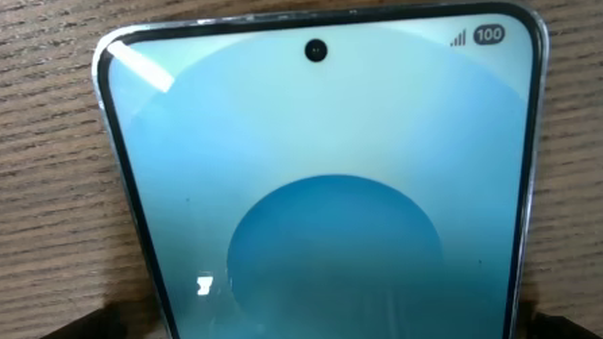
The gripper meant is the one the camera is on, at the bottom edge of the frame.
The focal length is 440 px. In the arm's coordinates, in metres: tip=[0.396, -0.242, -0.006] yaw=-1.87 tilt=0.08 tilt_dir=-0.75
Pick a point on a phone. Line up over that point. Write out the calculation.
Phone: at (323, 133)
Where the gripper would land: (332, 334)
Error right in the picture ≈ -0.002 m
Error up in the picture ≈ 0.046 m
Picture right, in the arm's axes = (cos(yaw), sin(yaw)) = (cos(-1.87), sin(-1.87)) = (-0.295, -0.956)
Picture up, in the arm's axes = (-sin(yaw), cos(yaw)) = (0.956, -0.295)
Move = error right × picture right + error up × picture up = -0.002 × (-0.295, -0.956) + 0.046 × (0.956, -0.295) = (0.045, -0.012) m
Goal = tip + move = (0.396, -0.242) + (0.045, -0.012) = (0.441, -0.254) m
Distance to move = √(0.045² + (-0.012)²) = 0.047 m
Lined up already (within 0.02 m)? 0.047 ≥ 0.02, so no
